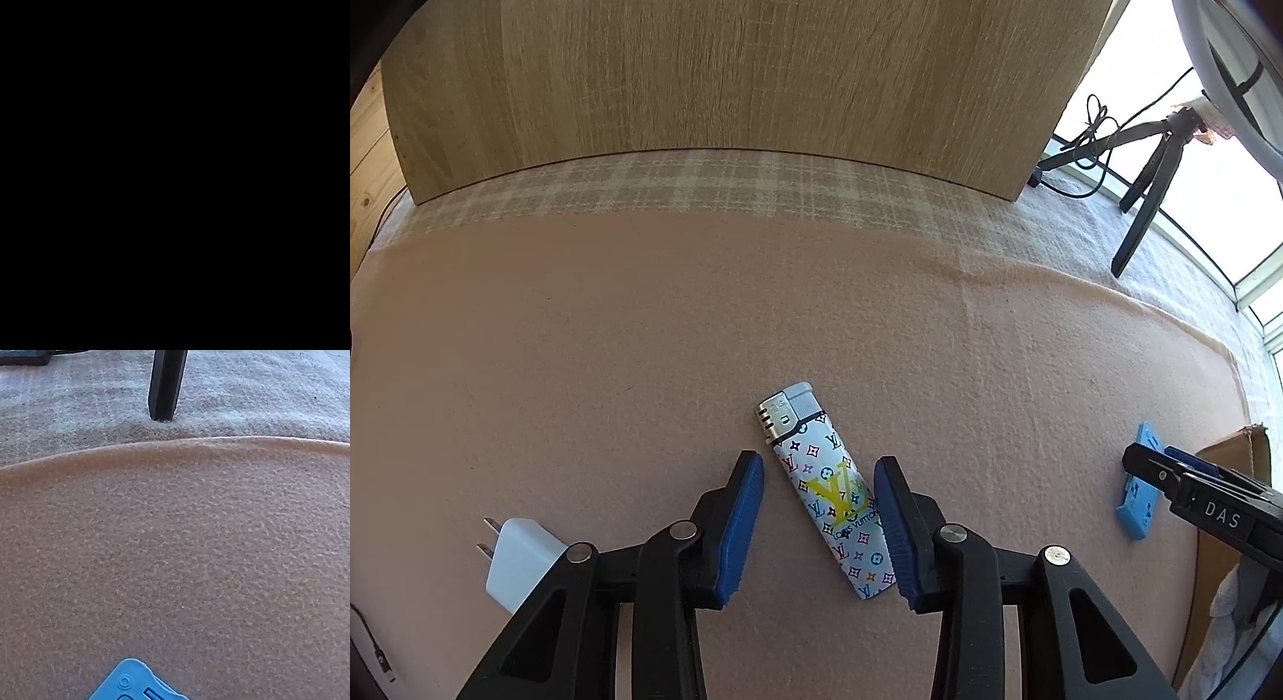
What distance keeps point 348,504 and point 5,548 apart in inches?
6.80

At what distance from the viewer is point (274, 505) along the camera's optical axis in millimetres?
166

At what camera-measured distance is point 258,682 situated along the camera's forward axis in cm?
12.0

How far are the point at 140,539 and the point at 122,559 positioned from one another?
0.012 m

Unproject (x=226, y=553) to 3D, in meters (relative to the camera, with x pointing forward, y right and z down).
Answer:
(0.148, 0.022, 0.011)

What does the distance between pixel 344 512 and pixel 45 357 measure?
215mm

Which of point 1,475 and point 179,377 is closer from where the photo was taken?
point 1,475

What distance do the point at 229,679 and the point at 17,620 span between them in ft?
0.281

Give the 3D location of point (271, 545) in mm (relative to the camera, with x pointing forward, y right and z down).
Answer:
(154, 43, 7)

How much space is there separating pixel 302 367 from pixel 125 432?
17.2cm

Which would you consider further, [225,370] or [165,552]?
[225,370]

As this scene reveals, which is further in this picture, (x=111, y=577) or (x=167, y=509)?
(x=167, y=509)

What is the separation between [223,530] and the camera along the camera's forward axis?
0.155 m

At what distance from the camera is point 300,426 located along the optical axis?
0.206 meters

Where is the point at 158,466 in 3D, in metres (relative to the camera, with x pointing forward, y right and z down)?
(0.171, -0.008, -0.029)

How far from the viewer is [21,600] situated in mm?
128

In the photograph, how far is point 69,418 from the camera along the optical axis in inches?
7.44

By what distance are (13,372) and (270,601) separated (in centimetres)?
22.7

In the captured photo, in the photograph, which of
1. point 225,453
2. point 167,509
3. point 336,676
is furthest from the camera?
point 225,453

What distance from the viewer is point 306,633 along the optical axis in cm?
13.3

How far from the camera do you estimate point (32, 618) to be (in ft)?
0.407

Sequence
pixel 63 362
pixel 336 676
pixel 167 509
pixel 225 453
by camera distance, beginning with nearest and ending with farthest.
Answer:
pixel 336 676 < pixel 167 509 < pixel 225 453 < pixel 63 362

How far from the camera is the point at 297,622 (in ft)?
0.443
